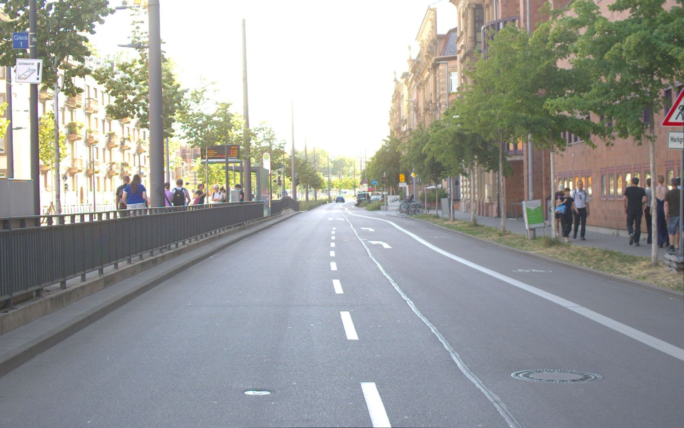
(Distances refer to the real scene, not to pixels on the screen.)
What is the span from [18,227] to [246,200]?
35601mm

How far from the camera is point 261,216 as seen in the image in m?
53.0

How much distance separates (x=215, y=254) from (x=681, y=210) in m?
10.9

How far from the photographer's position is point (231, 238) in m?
38.3

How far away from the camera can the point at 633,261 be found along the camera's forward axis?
2579 cm

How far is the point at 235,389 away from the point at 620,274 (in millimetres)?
14706

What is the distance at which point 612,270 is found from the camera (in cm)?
2397

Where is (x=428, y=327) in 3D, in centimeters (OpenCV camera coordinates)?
(105, 138, 1435)

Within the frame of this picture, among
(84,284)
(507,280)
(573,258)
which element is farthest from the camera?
(573,258)

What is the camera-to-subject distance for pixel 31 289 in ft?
44.3

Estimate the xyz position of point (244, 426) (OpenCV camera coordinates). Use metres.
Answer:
(-0.64, 1.45, 8.23)

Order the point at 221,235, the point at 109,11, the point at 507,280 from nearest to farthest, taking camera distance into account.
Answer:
1. the point at 109,11
2. the point at 507,280
3. the point at 221,235

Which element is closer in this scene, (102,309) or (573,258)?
(102,309)

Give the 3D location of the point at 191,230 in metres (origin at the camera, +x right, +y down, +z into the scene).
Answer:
(-3.56, 0.49, 29.29)

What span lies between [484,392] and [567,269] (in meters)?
16.3

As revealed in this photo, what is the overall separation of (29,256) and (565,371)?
20.0 ft

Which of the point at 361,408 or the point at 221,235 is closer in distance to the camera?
the point at 361,408

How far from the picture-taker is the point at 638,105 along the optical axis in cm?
2307

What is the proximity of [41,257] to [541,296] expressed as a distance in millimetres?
8048

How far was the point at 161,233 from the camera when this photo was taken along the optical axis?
24.2 metres

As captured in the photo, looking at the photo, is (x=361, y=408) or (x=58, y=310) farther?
(x=58, y=310)

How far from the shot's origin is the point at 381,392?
9.69m

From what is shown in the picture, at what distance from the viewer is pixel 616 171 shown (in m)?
39.4
